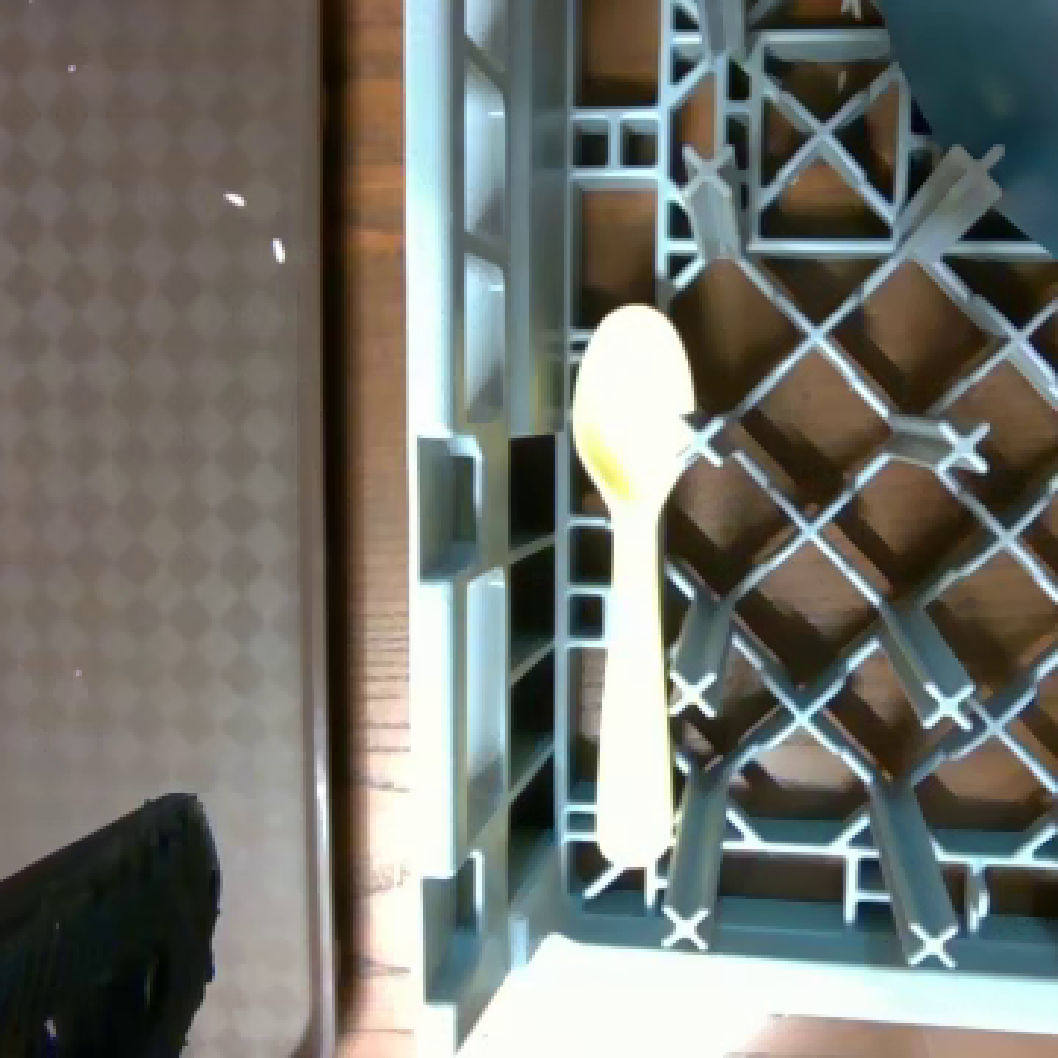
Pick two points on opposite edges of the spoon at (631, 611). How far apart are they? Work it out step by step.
True size ≈ 15.9 cm
Opposite edges: (631, 307), (631, 865)
Apparent size = 865 − 307 = 558 px
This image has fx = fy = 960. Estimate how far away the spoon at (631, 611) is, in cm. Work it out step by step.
Distance from the camera = focal length × true size / apparent size = 960 × 15.9 / 558 = 27.4 cm
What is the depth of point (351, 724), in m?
0.310
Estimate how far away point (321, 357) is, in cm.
29.0
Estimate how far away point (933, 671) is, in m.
0.206
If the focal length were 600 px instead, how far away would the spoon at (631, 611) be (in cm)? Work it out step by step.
Distance from the camera = focal length × true size / apparent size = 600 × 15.9 / 558 = 17.1 cm
